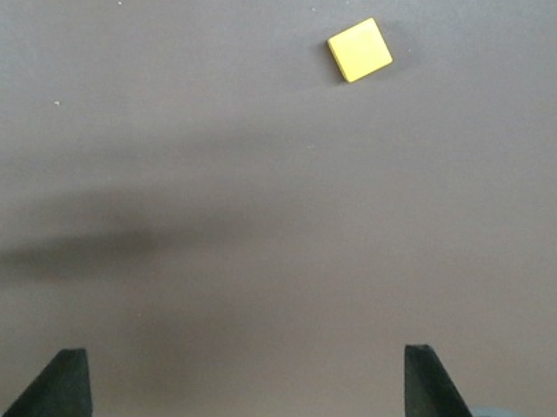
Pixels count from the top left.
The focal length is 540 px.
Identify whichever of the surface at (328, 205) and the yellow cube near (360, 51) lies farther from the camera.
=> The surface at (328, 205).
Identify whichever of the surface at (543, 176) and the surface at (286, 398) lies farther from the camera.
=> The surface at (286, 398).
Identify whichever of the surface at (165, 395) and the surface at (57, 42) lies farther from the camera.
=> The surface at (165, 395).
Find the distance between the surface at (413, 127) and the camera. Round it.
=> 0.60 metres.
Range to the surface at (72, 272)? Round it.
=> 0.66 metres.
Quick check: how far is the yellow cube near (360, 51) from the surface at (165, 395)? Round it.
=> 0.49 metres.
